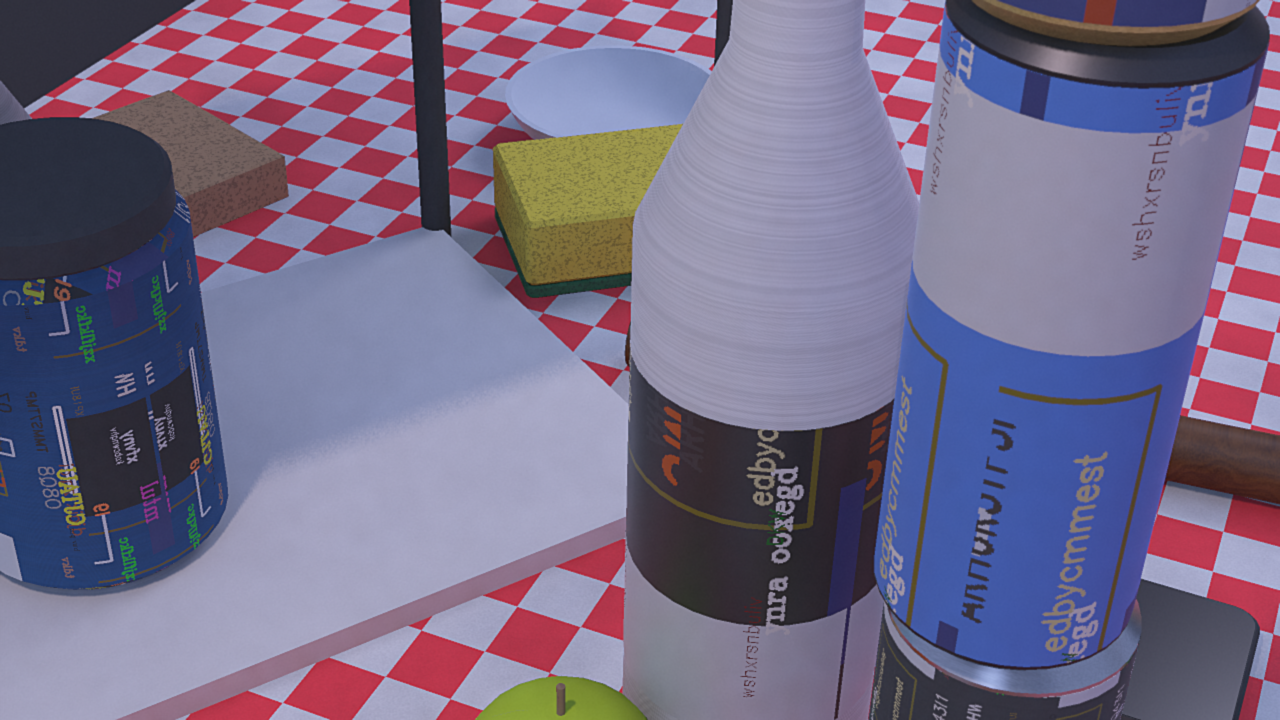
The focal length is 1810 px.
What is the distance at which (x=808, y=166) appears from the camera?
1.394 ft

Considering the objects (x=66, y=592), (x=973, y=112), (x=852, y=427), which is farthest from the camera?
(x=66, y=592)

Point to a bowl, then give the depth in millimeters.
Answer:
(603, 91), 915 millimeters

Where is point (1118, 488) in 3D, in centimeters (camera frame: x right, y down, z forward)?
(8.7, 2.3, 32.9)

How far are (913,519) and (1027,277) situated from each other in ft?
0.209

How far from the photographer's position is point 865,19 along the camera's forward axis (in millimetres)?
1017

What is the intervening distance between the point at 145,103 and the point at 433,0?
20.0cm

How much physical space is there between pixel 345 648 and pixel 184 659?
5.2cm

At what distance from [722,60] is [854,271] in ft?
0.196

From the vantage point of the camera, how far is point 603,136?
816mm

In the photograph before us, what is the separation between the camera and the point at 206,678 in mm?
572

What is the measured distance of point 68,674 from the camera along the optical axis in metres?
0.572

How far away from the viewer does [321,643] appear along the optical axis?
0.589m

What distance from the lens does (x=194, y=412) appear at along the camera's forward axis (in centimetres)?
59.1

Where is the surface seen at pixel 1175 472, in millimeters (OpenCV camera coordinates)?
(197, 41, 667)

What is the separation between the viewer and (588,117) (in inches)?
35.57

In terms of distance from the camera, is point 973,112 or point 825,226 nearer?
point 973,112
